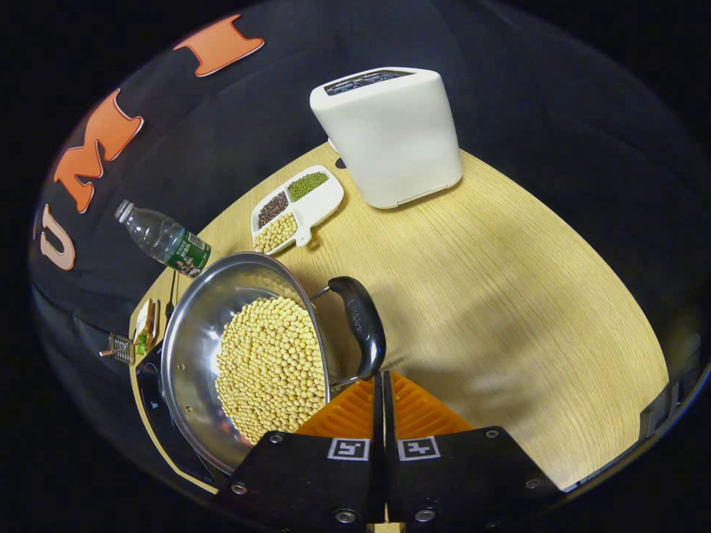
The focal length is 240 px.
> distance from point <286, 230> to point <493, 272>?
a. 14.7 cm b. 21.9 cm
b
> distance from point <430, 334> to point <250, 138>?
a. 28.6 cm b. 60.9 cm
b
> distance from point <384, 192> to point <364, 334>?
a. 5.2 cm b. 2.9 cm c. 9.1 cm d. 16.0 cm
d
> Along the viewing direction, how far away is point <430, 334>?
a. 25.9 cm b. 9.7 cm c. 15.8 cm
c
